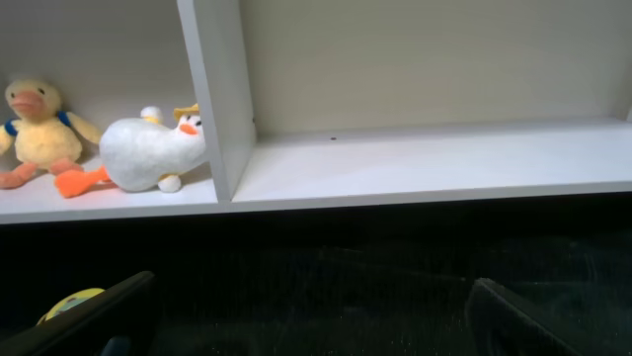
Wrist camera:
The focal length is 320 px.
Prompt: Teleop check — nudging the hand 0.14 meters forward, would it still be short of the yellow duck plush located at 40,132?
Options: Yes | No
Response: Yes

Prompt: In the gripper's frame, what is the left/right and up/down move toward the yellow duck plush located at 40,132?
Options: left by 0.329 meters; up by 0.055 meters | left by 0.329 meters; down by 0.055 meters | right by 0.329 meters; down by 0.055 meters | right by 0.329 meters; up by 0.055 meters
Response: left by 0.329 meters; down by 0.055 meters

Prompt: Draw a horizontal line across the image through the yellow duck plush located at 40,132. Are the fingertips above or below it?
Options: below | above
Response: below

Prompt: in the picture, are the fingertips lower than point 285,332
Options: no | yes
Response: no

